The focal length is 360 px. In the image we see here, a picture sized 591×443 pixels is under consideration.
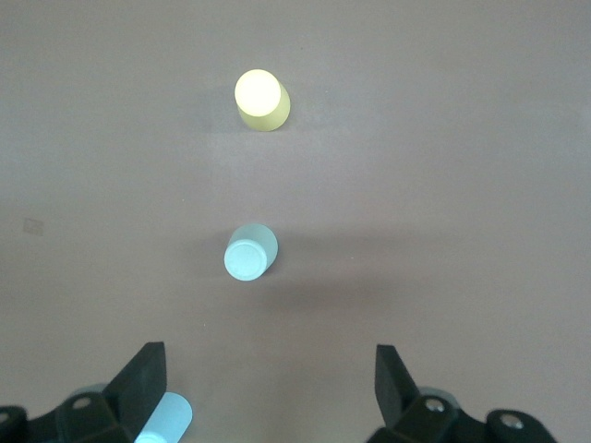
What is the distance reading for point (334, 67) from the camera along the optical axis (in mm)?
510

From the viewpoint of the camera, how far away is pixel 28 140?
1.730ft

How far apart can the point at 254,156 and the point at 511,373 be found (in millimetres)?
535

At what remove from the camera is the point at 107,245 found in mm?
549

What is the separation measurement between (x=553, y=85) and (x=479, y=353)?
41.8 centimetres

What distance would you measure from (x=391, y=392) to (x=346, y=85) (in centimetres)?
46.8

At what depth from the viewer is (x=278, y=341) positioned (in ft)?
1.868

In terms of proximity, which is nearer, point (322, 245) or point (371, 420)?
point (322, 245)

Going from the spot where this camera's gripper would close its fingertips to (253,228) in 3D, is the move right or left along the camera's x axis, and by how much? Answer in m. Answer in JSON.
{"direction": "left", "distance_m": 0.053}

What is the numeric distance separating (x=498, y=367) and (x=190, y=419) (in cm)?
50.9

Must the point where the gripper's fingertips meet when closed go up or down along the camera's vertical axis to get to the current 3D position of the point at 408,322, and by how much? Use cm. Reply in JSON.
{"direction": "down", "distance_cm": 9.8}

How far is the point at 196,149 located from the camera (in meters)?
0.527

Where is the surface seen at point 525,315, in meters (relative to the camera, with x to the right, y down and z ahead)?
(0.360, 0.146, 0.558)

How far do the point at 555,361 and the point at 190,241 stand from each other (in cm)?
61.0

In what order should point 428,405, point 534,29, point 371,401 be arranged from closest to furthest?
point 428,405, point 534,29, point 371,401

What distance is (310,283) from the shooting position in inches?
21.86

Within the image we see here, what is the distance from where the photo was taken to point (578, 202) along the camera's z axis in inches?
20.98

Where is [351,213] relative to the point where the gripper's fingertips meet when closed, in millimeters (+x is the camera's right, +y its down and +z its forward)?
(91, -74, 375)

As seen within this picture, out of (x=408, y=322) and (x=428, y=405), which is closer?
(x=428, y=405)

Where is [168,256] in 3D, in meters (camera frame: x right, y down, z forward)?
(-0.200, 0.051, 0.551)

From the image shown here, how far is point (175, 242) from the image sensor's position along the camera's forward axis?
21.57 inches

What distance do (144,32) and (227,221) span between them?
0.962 feet

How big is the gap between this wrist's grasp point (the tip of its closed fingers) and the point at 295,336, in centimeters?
42.2

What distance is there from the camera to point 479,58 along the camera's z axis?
0.506 metres

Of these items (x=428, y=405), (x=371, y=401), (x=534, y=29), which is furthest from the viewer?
(x=371, y=401)

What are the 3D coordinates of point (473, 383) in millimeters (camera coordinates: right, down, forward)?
(285, 261, 576)

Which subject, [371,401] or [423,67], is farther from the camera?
[371,401]
